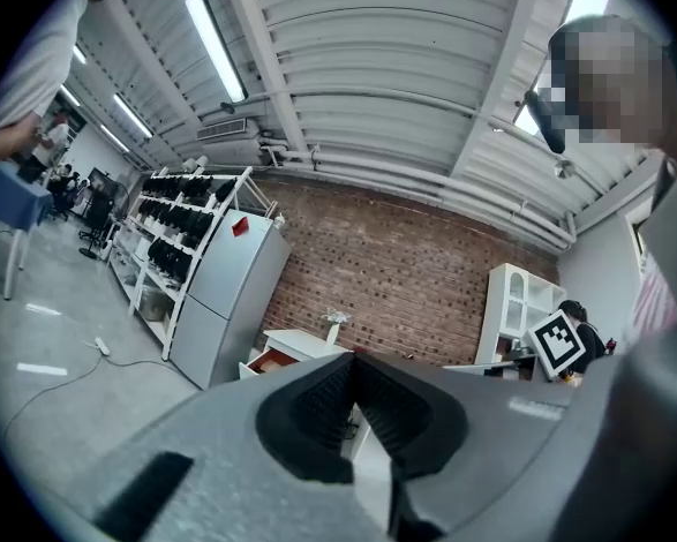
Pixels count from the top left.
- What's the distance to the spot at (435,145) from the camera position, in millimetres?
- about 1474mm
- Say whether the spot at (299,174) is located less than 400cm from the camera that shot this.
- yep
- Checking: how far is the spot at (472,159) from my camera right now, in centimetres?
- about 136.9cm
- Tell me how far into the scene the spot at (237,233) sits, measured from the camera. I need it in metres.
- about 1.358m
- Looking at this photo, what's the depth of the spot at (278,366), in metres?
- about 1.151m
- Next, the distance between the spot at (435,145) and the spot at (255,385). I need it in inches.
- about 89.5in
